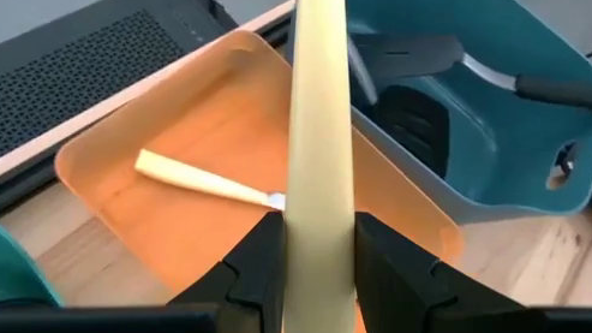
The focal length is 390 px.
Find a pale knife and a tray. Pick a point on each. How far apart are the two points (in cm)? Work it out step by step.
Pale knife: pixel (320, 126), depth ≈ 10.8 cm
Tray: pixel (114, 168), depth ≈ 30.9 cm
Difference across the image ≈ 14.6 cm
Depth difference = 30.9 - 10.8 = 20.1 cm
Total distance = √(difference across the image² + depth difference²) = √(14.6² + 20.1²) = 24.8 cm
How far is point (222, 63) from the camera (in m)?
0.34
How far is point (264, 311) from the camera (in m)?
0.07
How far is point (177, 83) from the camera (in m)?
0.31
